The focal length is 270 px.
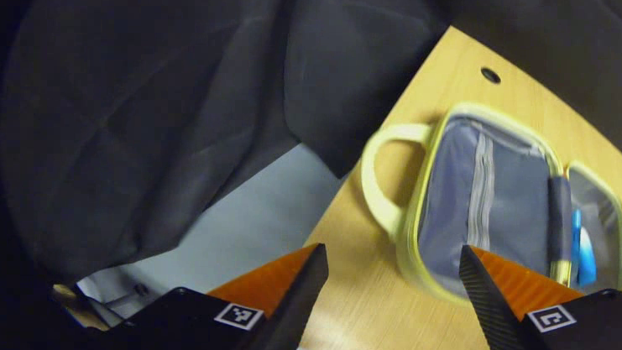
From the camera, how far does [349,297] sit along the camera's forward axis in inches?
9.97

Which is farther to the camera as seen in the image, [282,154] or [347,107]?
[282,154]

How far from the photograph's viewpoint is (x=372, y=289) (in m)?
0.26

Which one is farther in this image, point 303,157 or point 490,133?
point 303,157

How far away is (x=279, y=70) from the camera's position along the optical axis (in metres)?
0.73

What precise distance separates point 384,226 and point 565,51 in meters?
0.63

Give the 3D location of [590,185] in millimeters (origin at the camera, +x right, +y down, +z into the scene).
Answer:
(501, 51, 294)

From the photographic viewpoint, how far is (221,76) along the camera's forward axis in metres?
0.57

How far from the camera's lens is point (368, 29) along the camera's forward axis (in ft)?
1.96

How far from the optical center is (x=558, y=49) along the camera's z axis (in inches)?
13.91

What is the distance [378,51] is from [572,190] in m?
0.63

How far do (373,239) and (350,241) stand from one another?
26mm

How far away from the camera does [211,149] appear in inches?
30.59

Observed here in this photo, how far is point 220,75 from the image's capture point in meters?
0.57

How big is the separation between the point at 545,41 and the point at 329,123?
72.7cm

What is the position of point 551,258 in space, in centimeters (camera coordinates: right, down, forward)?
(28.2, 14.0, 22.3)

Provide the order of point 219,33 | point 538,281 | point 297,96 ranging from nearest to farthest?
point 538,281 → point 219,33 → point 297,96
